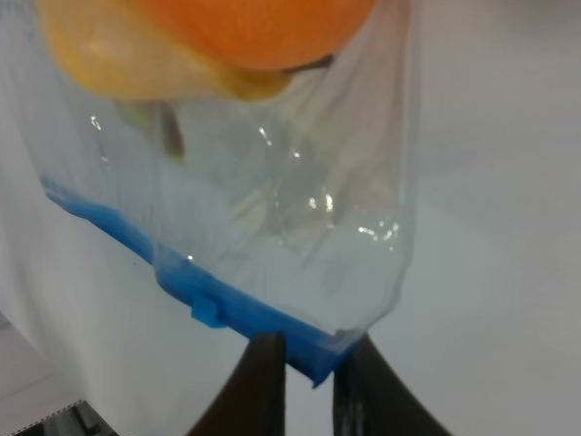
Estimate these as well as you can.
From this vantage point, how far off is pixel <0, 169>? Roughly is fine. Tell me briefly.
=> In this image, the depth of pixel <0, 169> is roughly 56 centimetres.
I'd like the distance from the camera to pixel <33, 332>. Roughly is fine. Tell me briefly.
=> Pixel <33, 332> has a depth from the camera of 65 centimetres.
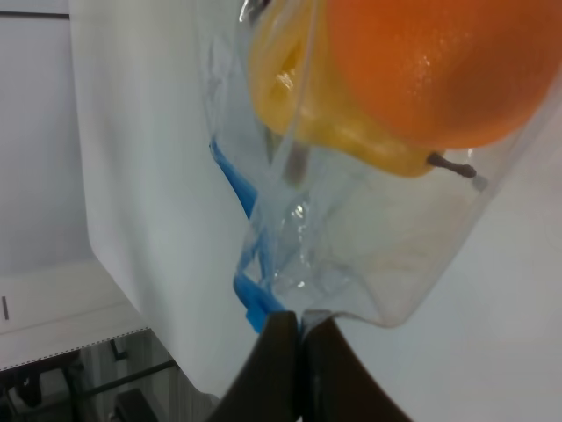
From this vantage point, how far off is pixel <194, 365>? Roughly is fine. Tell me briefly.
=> In this image, the depth of pixel <194, 365> is roughly 52 centimetres.
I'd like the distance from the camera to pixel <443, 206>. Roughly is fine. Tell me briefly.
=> Pixel <443, 206> has a depth from the camera of 24 centimetres.
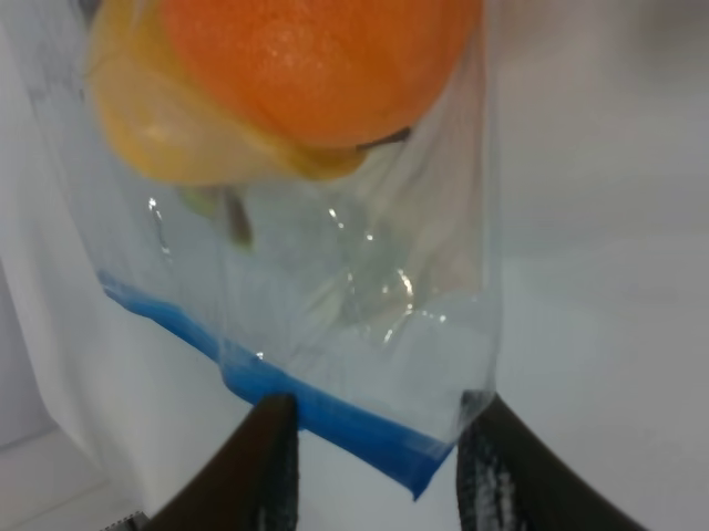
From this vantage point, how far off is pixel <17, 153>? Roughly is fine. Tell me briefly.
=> In this image, the depth of pixel <17, 153> is roughly 56 centimetres.
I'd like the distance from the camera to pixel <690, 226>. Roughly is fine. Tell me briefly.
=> Pixel <690, 226> has a depth from the camera of 16 centimetres.
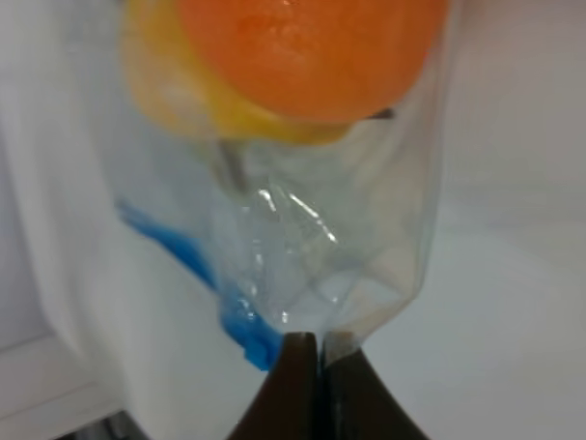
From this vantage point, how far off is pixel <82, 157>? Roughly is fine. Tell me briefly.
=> In this image, the depth of pixel <82, 157> is roughly 51 centimetres.
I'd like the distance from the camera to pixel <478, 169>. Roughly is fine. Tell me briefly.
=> Pixel <478, 169> has a depth from the camera of 20 centimetres.
